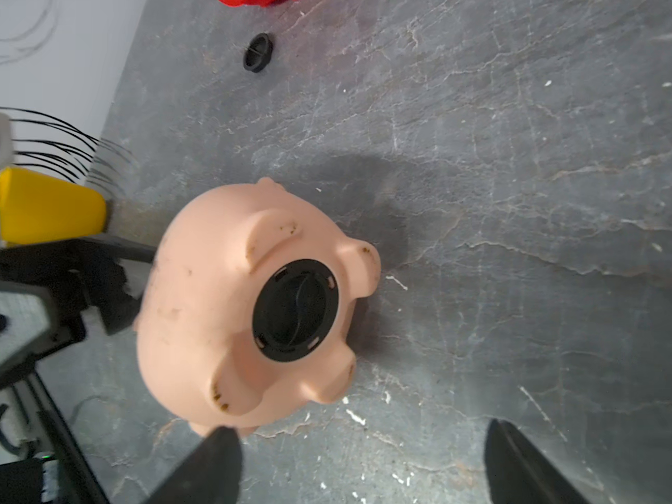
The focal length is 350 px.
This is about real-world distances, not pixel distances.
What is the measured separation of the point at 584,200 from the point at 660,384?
0.072 m

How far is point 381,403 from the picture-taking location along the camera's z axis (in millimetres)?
187

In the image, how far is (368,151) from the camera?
227 mm

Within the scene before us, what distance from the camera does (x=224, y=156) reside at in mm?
335

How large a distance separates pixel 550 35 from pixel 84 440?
51.4 centimetres

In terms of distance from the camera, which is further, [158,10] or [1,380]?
[158,10]

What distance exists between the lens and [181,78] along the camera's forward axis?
1.412ft

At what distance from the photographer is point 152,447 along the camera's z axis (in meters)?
0.308

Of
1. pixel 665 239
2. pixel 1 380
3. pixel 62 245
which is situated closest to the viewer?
pixel 665 239

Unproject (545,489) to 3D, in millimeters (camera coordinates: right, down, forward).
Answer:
(45, 47, 71)

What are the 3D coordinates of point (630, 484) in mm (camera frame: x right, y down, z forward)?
(108, 79, 120)

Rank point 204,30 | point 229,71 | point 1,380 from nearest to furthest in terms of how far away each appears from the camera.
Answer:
point 1,380 → point 229,71 → point 204,30

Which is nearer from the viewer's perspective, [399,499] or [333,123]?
[399,499]

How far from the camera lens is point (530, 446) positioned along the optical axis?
80 millimetres

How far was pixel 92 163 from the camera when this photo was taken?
0.560 metres

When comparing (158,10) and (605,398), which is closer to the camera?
(605,398)

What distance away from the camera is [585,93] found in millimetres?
153

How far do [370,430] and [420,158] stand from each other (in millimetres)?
146

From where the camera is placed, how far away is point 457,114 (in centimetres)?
19.2

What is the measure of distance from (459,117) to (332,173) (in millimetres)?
92

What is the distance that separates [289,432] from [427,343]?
107 mm

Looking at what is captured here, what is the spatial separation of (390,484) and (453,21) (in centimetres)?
24.9

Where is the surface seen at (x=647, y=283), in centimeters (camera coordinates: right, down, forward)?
(12.3, 1.1, 12.7)
